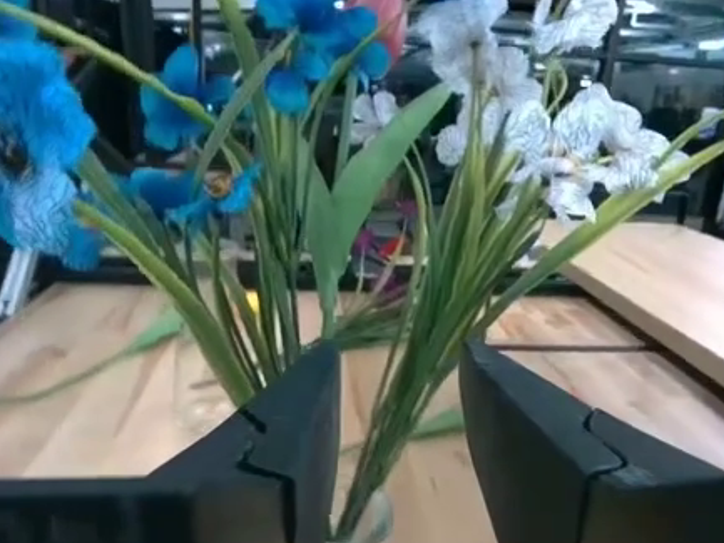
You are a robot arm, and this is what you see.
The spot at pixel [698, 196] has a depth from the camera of 170.1 inches.
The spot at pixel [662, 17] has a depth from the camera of 168.1 inches.
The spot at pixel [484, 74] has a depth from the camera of 7.8 inches.
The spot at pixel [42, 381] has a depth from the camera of 18.4 inches.
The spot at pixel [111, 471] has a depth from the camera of 14.4 inches.
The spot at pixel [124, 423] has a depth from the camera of 16.6 inches.
